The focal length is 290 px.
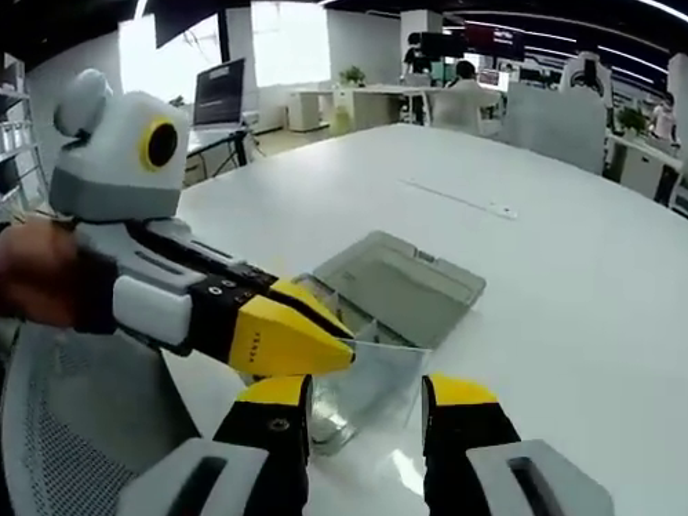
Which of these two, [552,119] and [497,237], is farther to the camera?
[552,119]

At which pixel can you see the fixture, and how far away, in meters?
[396, 283], 0.323 meters

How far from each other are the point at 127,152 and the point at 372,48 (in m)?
6.559

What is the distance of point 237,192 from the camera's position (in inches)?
26.51

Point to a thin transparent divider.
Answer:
[382, 373]

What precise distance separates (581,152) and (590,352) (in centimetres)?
108.6

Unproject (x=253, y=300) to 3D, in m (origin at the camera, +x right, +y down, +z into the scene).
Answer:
(-0.035, 0.016, 0.108)

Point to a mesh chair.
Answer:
[72, 449]

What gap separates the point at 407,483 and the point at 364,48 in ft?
21.234

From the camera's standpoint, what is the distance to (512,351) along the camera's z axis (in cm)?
26.3

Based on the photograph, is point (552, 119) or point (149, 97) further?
point (552, 119)

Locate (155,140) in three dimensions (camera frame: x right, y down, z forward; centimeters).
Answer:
(-9.1, -5.5, 10.9)

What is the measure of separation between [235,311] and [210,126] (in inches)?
41.84

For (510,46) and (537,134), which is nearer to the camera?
(537,134)

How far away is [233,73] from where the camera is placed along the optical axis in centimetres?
77.2

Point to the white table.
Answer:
(554, 228)

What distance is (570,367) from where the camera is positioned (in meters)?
0.227

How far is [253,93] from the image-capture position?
4.052 metres

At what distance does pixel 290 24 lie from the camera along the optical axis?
381.4cm

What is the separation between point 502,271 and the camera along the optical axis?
0.369 meters

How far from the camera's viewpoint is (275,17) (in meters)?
3.607
